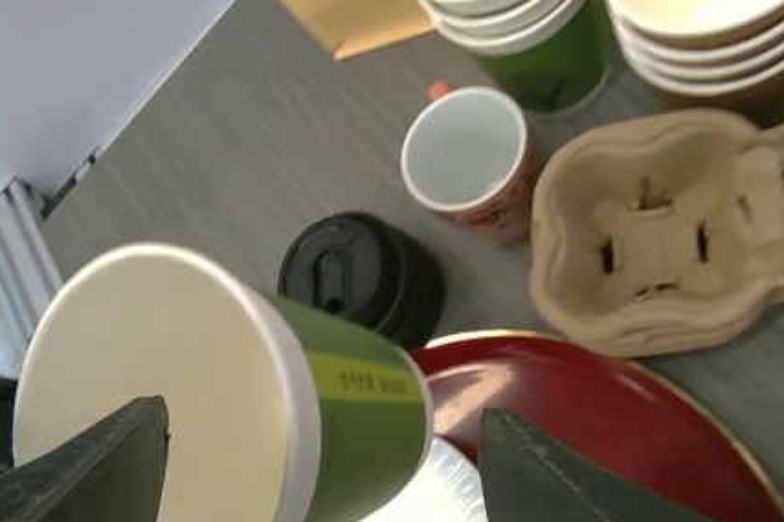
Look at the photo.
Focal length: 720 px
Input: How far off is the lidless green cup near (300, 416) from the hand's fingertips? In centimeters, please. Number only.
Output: 0.5
